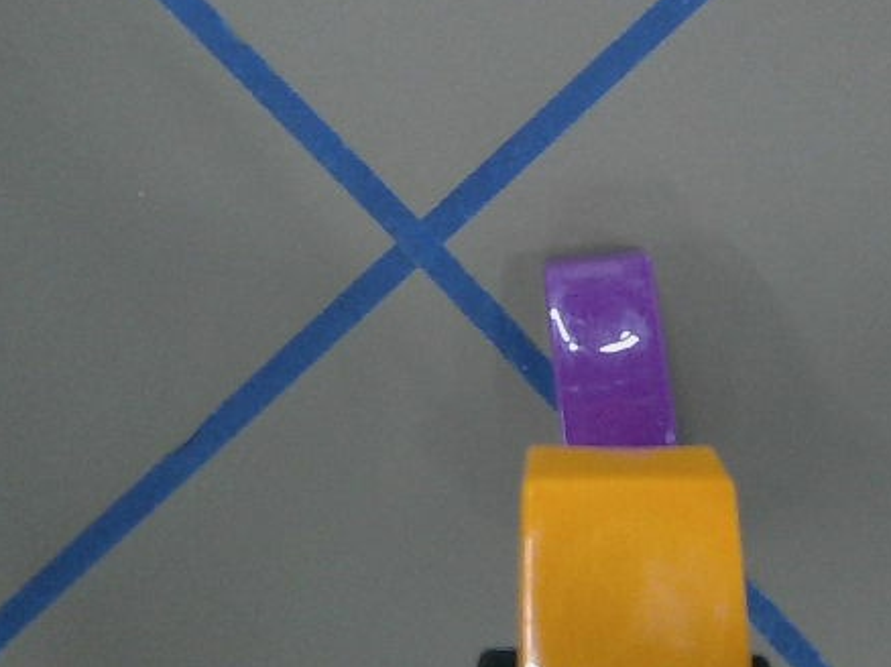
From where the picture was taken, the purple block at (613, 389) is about 10 in away.
